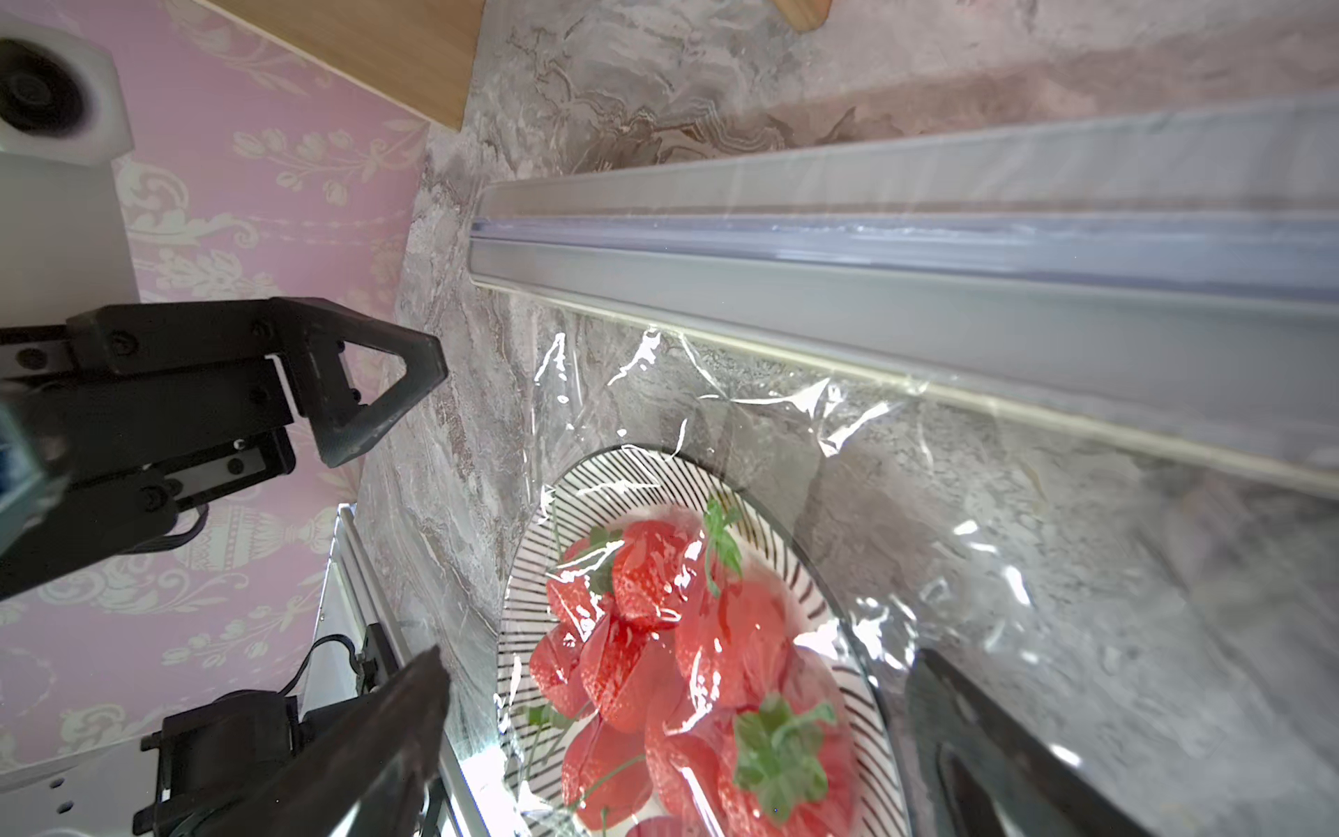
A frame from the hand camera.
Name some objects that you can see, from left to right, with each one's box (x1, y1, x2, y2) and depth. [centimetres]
clear plastic wrap: [485, 303, 1339, 837]; 11.3 cm
striped plate: [498, 445, 909, 837]; 20.5 cm
red strawberry: [529, 624, 590, 718]; 20.6 cm
red strawberry: [546, 538, 612, 640]; 20.2 cm
red strawberry: [562, 718, 652, 831]; 17.7 cm
red strawberry: [578, 615, 681, 734]; 17.8 cm
red strawberry: [612, 520, 693, 629]; 17.6 cm
red strawberry: [645, 689, 734, 826]; 15.6 cm
red strawberry: [675, 564, 800, 707]; 14.6 cm
red strawberry: [718, 649, 857, 837]; 13.1 cm

